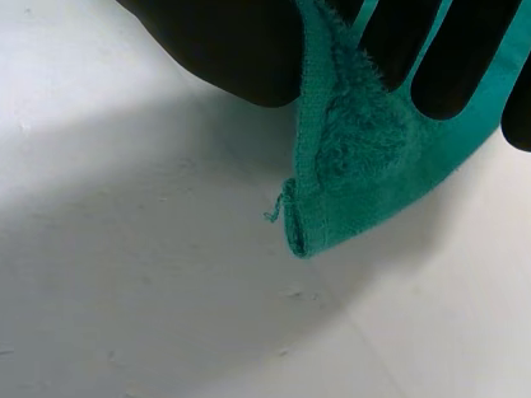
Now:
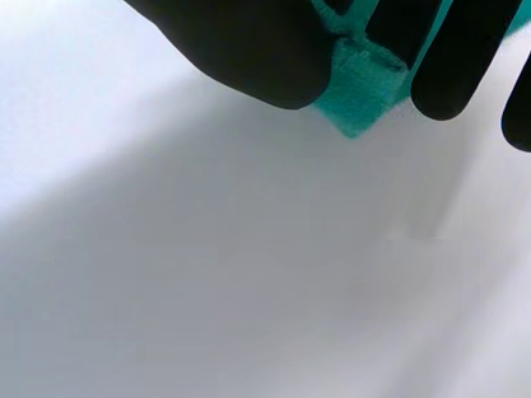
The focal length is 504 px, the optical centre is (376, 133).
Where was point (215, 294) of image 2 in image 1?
out of view
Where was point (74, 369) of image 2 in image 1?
out of view
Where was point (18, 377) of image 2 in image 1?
out of view
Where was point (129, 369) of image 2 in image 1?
out of view
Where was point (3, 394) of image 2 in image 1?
out of view
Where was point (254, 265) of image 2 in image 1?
out of view
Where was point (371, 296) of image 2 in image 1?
out of view
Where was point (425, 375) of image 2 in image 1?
out of view
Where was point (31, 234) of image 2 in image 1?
out of view
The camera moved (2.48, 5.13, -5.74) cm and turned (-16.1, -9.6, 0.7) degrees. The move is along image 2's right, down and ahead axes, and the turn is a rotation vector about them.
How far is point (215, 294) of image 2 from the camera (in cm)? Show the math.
Match in image 1: out of view, so can't triangulate
Depth by eye ≈ 17.3 cm
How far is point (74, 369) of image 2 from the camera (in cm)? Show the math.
Match in image 1: out of view, so can't triangulate
Depth by eye ≈ 15.7 cm
